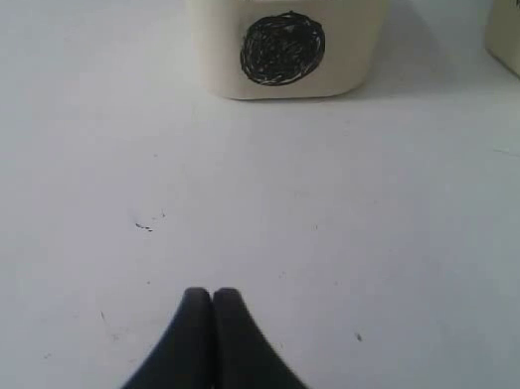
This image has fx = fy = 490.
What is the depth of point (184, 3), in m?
0.56
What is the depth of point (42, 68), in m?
0.47
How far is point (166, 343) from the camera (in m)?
0.09
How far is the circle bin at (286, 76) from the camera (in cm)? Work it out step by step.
True span ≈ 13.8 cm
Edge pixels: (193, 38), (377, 38)
Span in pixels = 377 - 193 = 184 px
Depth = focal length * true span / span in pixels = 490 * 13.8 / 184 = 36.8 cm
